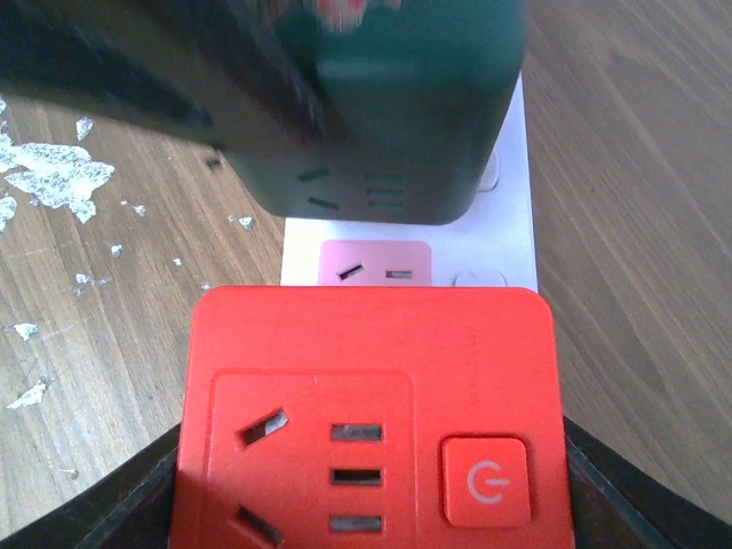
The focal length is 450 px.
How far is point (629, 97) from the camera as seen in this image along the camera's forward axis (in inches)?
7.24

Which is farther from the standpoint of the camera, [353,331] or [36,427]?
[36,427]

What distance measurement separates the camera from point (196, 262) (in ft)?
0.55

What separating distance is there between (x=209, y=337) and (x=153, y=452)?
2.1 cm

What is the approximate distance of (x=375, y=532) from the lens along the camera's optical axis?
0.07 metres

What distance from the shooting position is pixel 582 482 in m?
0.07

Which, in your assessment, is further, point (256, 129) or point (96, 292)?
point (96, 292)

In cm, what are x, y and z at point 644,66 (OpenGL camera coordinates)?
(11.7, 8.9, -18.8)

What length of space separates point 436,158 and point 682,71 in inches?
6.73

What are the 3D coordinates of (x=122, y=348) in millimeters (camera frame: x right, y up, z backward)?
(-88, -26, -160)

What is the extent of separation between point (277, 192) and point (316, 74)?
39 mm

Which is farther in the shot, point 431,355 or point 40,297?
point 40,297

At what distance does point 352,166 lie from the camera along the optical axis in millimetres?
88

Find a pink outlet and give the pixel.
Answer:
(375,263)

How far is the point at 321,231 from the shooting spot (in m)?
0.14

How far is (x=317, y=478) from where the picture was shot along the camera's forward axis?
2.62 inches

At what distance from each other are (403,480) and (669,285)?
0.478 feet

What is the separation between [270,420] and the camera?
0.07m

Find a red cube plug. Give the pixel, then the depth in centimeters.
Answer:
(366, 412), 6.9 centimeters
